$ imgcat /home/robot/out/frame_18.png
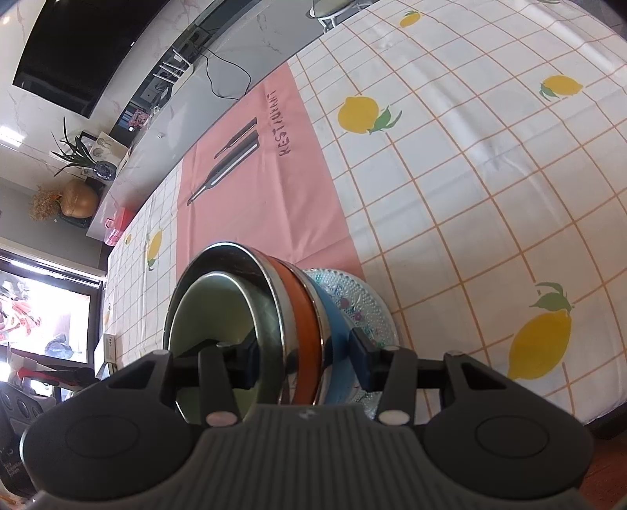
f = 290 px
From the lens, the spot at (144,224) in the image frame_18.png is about 58.8 centimeters away.
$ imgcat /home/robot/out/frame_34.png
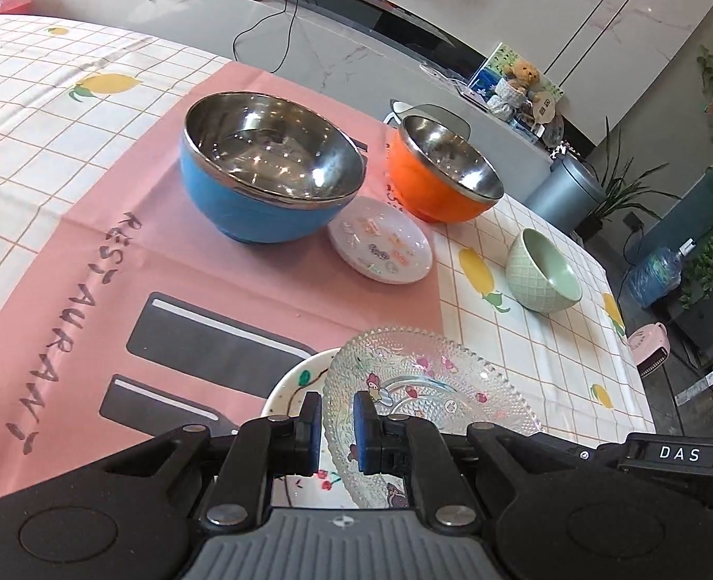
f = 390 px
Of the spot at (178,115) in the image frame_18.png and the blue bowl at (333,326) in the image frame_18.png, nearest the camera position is the blue bowl at (333,326) in the image frame_18.png.
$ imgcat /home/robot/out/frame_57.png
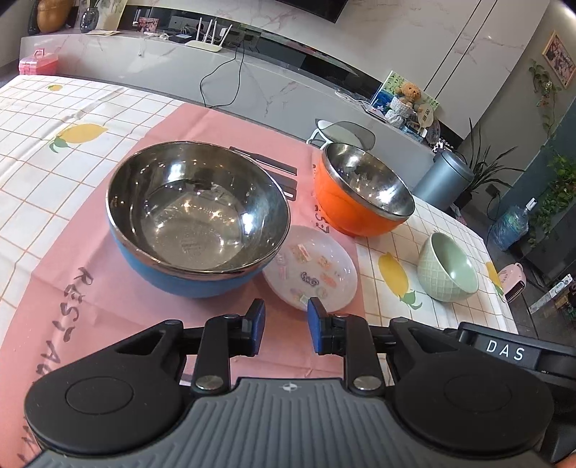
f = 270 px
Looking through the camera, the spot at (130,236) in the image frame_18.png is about 64.2 centimeters away.
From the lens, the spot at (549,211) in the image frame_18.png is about 14.8 centimeters away.
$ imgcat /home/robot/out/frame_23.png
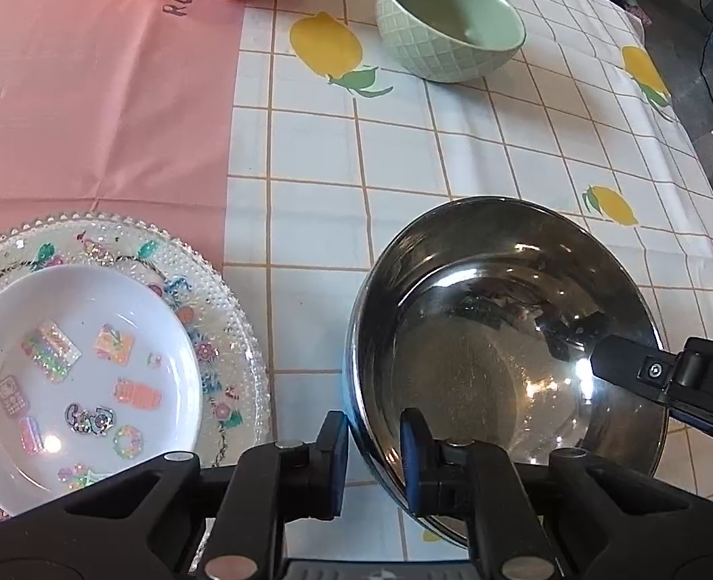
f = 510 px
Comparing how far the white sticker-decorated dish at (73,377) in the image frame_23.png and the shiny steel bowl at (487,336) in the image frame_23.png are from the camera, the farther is the shiny steel bowl.
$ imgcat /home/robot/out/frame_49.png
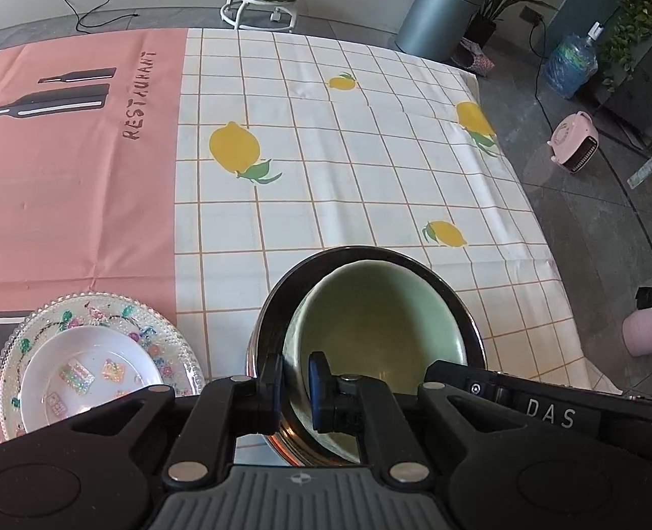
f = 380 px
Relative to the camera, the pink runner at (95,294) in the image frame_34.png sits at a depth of 18.3 centimeters.
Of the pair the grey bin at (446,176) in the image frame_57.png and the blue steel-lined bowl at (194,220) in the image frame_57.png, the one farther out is the grey bin.
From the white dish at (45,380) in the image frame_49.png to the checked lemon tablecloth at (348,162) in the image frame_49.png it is 31.4 centimeters.
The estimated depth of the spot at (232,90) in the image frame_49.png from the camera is 36.0 centimeters.
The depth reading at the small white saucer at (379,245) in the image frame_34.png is 32.0 centimeters.
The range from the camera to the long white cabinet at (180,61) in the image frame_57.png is 109.3 centimeters.
